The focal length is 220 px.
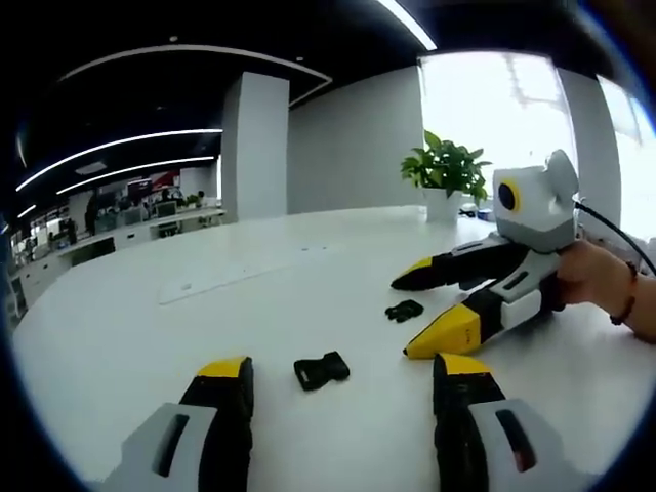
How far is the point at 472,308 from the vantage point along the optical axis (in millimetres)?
116

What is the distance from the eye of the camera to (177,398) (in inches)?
3.09

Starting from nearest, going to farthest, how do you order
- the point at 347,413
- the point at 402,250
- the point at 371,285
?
1. the point at 347,413
2. the point at 371,285
3. the point at 402,250

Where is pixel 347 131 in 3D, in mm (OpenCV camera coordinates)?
(123, -1659, 2486)

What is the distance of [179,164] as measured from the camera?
4.007 metres

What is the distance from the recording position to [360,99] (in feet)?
7.303

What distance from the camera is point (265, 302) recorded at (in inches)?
7.63

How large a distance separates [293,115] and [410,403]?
154.34 inches

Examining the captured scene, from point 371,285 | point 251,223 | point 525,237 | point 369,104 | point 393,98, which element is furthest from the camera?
point 369,104

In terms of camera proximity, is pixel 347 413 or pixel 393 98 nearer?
pixel 347 413

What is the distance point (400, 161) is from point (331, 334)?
242.4 centimetres

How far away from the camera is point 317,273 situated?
0.880 ft

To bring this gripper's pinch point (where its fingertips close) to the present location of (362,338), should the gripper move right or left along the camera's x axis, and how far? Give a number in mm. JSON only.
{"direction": "right", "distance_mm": 19}

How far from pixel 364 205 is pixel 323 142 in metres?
1.139

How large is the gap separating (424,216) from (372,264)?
71.3cm

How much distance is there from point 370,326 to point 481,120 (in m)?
2.418

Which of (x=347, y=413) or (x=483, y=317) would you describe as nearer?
(x=347, y=413)

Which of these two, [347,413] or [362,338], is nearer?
[347,413]

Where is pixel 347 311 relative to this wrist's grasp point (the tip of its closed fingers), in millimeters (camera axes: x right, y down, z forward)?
(11, -6, 58)

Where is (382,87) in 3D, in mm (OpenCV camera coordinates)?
(536, -2078, 1990)

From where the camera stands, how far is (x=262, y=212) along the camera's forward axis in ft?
7.254

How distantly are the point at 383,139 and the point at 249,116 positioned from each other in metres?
1.526

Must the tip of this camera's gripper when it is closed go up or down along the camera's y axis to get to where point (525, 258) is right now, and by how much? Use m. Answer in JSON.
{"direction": "up", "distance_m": 0.051}

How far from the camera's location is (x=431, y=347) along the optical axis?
0.381ft

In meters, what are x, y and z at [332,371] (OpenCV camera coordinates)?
(-0.003, 0.063, 0.111)

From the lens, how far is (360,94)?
2.202 metres

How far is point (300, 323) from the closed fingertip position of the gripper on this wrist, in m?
0.048
